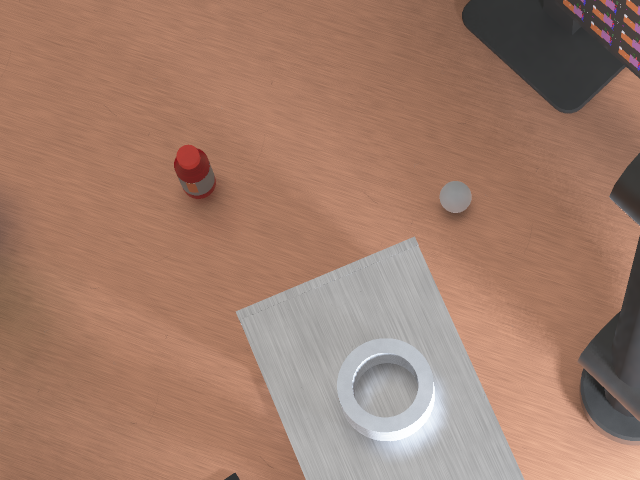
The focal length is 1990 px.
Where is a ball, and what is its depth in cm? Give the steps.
Position in the image: (455, 196)
Opposite edges: (440, 197), (471, 197)
Span in pixels = 471 − 440 = 31 px
Physical span ≈ 4.1 cm
Distance from the camera = focal length × physical span ÷ span in pixels = 1990 × 4.1 ÷ 31 = 263.2 cm
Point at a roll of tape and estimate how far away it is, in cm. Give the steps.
Position in the image: (370, 359)
Opposite edges: (386, 338), (386, 440)
Span in pixels = 440 − 338 = 102 px
Physical span ≈ 11.7 cm
Distance from the camera = focal length × physical span ÷ span in pixels = 1990 × 11.7 ÷ 102 = 228.3 cm
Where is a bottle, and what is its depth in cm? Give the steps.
Position in the image: (194, 172)
Opposite edges: (178, 178), (210, 165)
Span in pixels = √((210 − 178)² + (178 − 165)²) = 35 px
Physical span ≈ 4.6 cm
Distance from the camera = focal length × physical span ÷ span in pixels = 1990 × 4.6 ÷ 35 = 261.5 cm
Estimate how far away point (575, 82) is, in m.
2.708
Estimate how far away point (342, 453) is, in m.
2.301
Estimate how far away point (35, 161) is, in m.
2.747
